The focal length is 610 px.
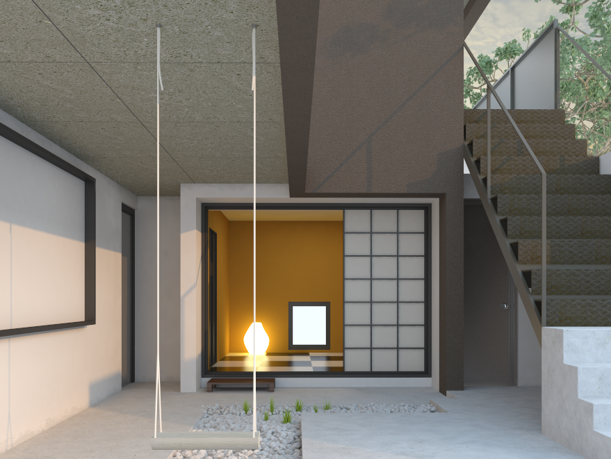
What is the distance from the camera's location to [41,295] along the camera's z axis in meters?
4.43

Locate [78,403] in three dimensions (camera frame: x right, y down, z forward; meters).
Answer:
(-1.95, 1.48, 5.13)

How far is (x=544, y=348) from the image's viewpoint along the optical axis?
13.4 feet

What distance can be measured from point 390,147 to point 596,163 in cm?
192

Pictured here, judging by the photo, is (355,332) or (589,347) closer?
(589,347)

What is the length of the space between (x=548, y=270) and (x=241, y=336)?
19.3ft

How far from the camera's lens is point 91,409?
526 centimetres

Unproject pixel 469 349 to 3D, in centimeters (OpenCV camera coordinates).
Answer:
(176, 128, 647)

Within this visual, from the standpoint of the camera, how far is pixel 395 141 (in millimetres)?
6278

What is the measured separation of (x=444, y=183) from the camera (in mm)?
6241

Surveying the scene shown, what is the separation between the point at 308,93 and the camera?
3.26m

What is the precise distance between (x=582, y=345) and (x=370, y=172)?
297cm

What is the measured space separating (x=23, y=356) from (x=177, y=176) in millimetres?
2545

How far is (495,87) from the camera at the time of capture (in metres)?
8.99

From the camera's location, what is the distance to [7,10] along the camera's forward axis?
8.75 ft

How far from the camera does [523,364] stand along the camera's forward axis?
636 cm

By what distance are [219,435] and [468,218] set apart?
4676mm

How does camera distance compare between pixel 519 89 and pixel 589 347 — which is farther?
pixel 519 89

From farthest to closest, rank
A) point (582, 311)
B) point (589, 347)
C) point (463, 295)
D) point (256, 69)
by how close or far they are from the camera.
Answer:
point (463, 295) → point (582, 311) → point (589, 347) → point (256, 69)

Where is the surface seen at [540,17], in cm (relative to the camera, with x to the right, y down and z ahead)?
(674, -605, 1841)

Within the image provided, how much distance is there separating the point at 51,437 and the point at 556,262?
395cm

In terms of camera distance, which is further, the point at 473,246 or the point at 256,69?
the point at 473,246

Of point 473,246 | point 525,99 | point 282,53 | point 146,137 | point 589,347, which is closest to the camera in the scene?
point 282,53
